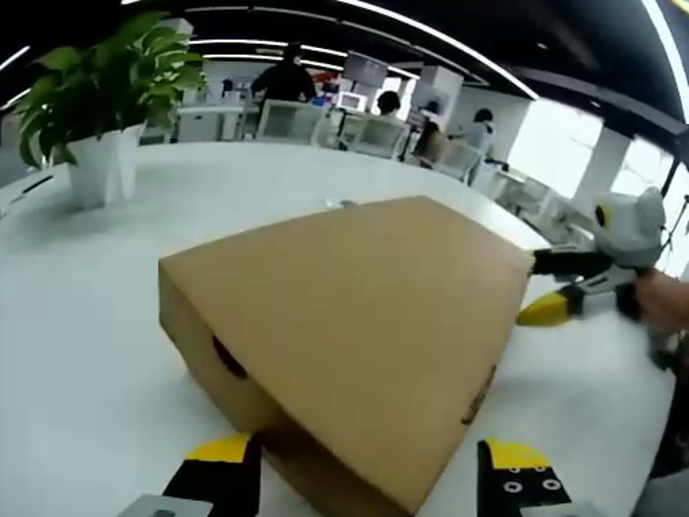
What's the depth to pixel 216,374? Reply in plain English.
The distance between the lens and pixel 216,374 is 11.0 cm.
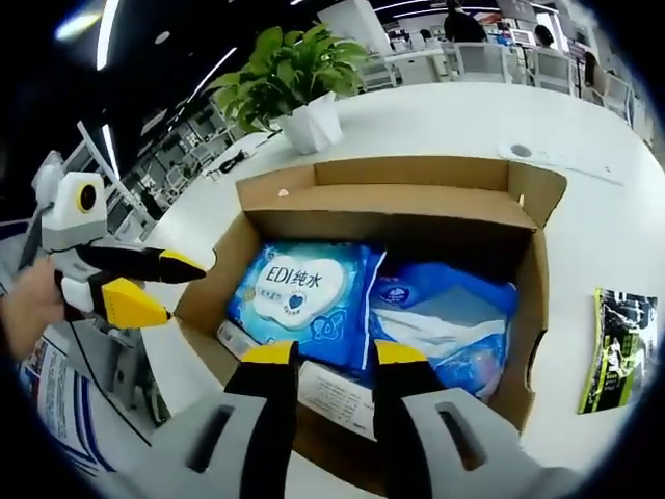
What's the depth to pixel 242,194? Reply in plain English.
The distance between the lens and pixel 242,194 is 25.2 cm.
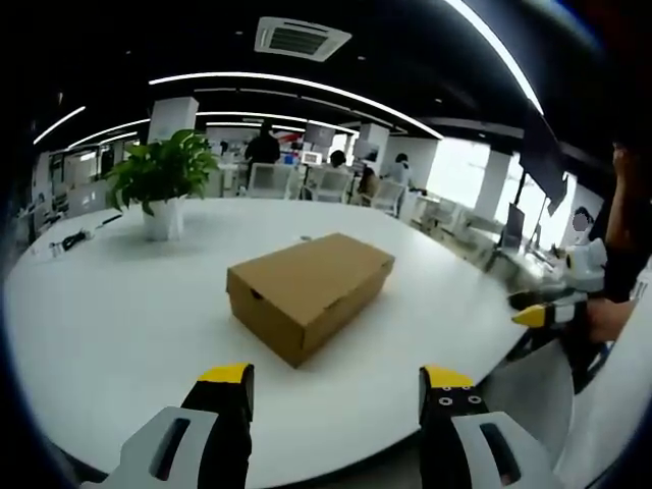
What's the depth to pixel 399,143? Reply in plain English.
The distance between the lens and pixel 399,143 is 567.5 cm.
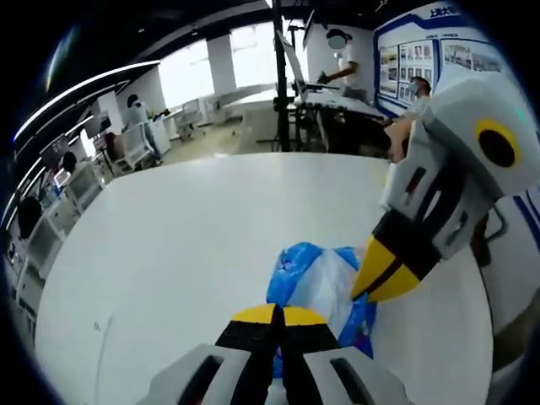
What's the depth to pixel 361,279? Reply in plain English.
The distance between the lens and pixel 361,279 is 10.4 cm.
